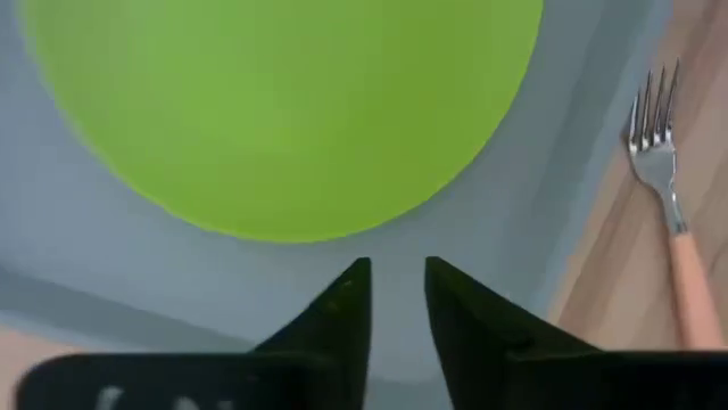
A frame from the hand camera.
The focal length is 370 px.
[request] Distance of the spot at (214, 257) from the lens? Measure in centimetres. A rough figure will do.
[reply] 22 centimetres.
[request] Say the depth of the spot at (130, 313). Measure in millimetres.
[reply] 225 millimetres.
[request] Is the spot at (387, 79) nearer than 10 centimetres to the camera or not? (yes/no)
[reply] No.
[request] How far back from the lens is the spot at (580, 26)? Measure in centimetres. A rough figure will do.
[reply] 19 centimetres.
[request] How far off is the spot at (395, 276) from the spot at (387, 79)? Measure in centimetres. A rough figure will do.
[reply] 11 centimetres.
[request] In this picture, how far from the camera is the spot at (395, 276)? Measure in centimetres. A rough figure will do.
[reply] 22 centimetres.
